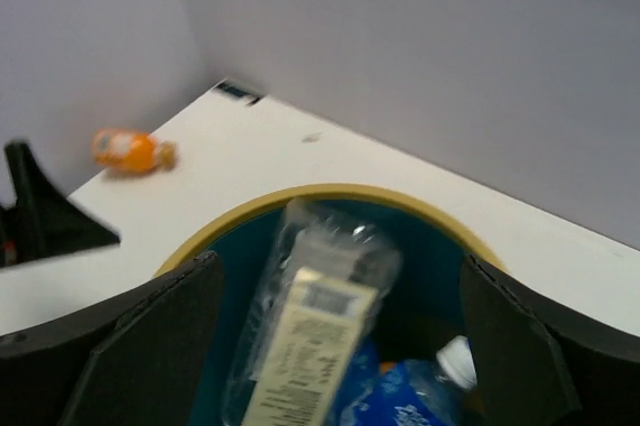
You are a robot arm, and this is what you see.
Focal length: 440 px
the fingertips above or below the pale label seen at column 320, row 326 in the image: Above
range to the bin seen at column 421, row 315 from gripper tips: 0.255 meters
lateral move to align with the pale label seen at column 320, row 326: Left by 0.019 meters
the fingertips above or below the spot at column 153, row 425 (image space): Above
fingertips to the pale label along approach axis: 0.041 meters
